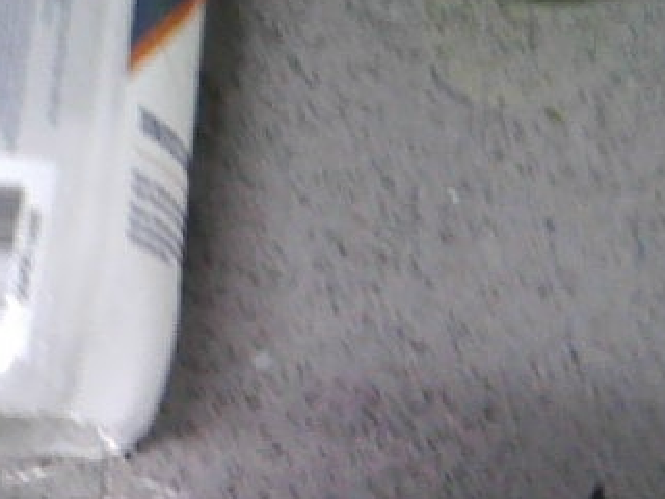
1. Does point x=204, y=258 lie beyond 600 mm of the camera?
no
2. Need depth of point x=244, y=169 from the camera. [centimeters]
29.8 cm
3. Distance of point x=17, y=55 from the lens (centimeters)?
23.2 cm
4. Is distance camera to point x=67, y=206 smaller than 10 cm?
no
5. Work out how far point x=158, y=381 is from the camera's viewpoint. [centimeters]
23.9 cm
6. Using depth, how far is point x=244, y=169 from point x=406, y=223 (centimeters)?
5.0 cm
